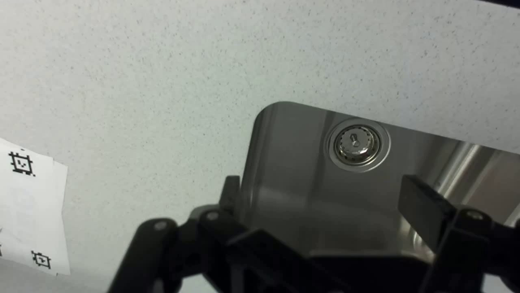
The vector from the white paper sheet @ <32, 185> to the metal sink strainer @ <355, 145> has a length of 23.0 inches.
